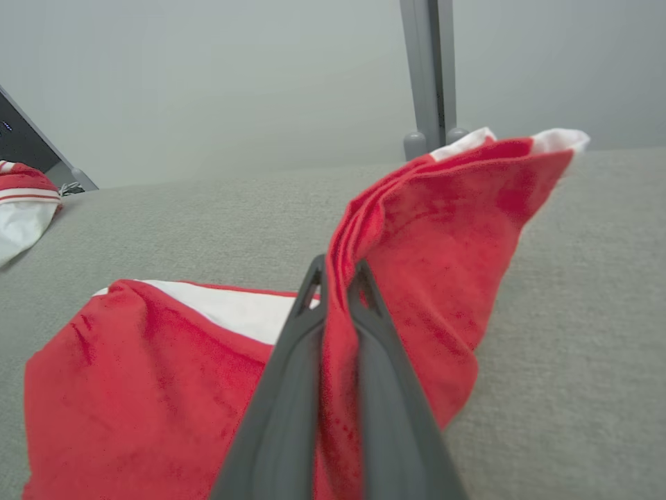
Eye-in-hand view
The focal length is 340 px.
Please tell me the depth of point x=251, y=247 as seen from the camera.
10.7 inches.

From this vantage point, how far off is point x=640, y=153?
9.5 inches.

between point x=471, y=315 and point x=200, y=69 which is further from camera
Point x=200, y=69.

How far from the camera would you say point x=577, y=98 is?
17.6 inches.

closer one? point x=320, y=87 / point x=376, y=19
Point x=376, y=19.

